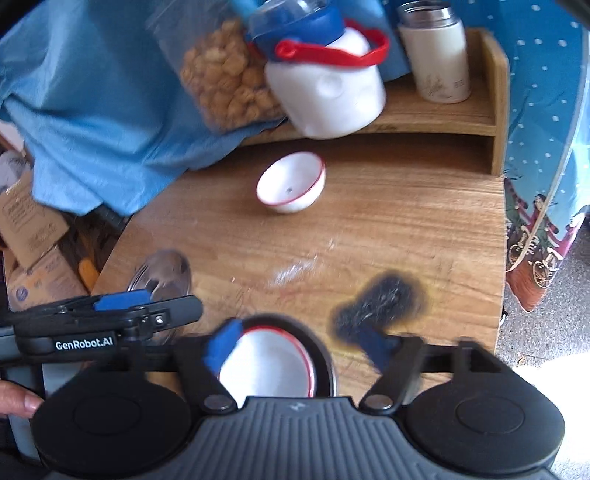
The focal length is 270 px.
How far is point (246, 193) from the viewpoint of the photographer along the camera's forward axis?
400 millimetres

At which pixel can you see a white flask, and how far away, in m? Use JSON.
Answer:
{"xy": [435, 55], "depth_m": 0.182}

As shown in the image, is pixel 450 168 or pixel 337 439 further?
pixel 450 168

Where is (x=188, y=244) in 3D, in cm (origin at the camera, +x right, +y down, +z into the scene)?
(-17.1, -1.9, 40.2)

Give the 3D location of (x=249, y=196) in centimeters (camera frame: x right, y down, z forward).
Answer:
(-7.3, -8.9, 39.3)

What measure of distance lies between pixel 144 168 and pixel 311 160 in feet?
1.458

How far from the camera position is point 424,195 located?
26.6cm

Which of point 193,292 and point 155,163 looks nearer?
point 193,292

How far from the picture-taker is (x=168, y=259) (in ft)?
1.169

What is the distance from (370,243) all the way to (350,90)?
0.151 m

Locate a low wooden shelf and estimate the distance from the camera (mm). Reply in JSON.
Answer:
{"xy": [443, 118], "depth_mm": 218}

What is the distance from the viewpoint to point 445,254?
22.5 centimetres

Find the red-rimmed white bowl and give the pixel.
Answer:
(273, 369)

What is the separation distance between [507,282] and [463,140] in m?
0.511

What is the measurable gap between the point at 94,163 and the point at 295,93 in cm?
50.4

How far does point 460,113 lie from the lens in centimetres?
21.2

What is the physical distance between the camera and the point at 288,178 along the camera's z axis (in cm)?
35.0

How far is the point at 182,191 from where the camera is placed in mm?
501

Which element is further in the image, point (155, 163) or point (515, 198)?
point (155, 163)

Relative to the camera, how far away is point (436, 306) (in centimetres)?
20.7

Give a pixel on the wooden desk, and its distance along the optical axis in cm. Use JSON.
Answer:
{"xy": [406, 229], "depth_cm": 25.7}

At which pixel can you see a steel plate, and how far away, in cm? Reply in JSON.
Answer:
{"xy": [326, 360], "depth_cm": 17.6}
